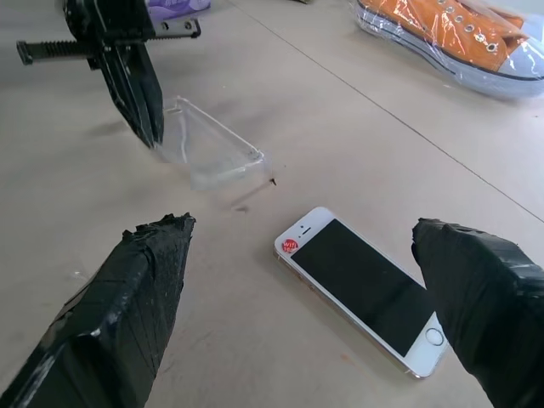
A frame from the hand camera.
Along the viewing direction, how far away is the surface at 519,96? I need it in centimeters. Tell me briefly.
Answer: Relative to the camera, the surface at 519,96 sits at a depth of 39.9 cm.
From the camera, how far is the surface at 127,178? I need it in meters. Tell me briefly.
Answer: From the lens, the surface at 127,178 is about 0.242 m away.
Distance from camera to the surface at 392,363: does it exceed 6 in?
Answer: yes
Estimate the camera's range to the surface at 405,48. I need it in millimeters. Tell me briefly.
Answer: The range from the camera to the surface at 405,48 is 470 mm.
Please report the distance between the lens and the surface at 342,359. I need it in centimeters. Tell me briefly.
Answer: From the viewpoint of this photo, the surface at 342,359 is 18.3 cm away.
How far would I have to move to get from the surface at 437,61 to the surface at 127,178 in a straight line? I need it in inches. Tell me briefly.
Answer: The 3D distance between the surface at 437,61 and the surface at 127,178 comes to 15.6 in.
